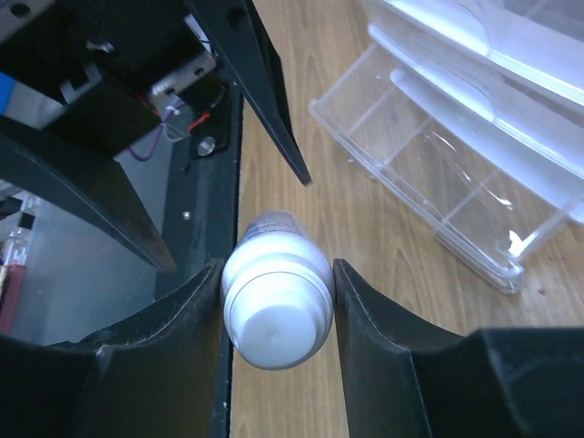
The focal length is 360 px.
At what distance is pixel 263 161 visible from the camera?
444 mm

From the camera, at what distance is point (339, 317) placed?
121mm

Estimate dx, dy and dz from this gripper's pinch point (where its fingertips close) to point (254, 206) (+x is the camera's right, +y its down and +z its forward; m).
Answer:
(-0.042, -0.037, 0.278)

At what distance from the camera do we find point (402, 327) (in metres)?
0.078

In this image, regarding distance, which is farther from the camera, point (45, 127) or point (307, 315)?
point (45, 127)

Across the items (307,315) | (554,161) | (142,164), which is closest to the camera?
(307,315)

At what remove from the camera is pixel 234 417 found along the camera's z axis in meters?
0.348

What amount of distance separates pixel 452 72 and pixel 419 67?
0.119ft

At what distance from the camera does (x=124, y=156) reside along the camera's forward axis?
611mm

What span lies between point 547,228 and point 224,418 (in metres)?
0.334

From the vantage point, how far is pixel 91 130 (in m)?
0.181

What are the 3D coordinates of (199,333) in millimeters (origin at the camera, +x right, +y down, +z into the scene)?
(-27, 31, 100)

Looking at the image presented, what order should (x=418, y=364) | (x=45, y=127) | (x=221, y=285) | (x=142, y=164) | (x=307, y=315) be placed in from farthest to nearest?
1. (x=142, y=164)
2. (x=45, y=127)
3. (x=221, y=285)
4. (x=307, y=315)
5. (x=418, y=364)

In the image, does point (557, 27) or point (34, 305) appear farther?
point (34, 305)

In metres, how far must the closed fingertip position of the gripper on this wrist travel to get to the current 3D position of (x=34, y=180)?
0.112

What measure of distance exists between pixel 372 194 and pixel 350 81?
15.0cm

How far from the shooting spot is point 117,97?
172 millimetres

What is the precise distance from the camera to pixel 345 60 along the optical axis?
0.431 meters

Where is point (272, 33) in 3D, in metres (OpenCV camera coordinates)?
(-0.032, -0.275, 0.522)

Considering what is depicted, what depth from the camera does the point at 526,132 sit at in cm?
22.9

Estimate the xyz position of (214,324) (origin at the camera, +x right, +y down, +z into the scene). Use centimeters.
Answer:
(-2.6, 3.4, 11.9)

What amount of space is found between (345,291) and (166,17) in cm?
13.5

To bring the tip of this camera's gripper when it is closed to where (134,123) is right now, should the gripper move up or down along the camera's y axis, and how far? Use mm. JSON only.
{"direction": "up", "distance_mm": 72}

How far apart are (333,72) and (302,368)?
1.101ft

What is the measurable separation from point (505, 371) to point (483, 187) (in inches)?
12.08

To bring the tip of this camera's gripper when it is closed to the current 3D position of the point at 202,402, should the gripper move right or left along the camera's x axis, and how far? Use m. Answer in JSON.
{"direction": "left", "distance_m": 0.020}

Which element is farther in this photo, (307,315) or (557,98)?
(557,98)
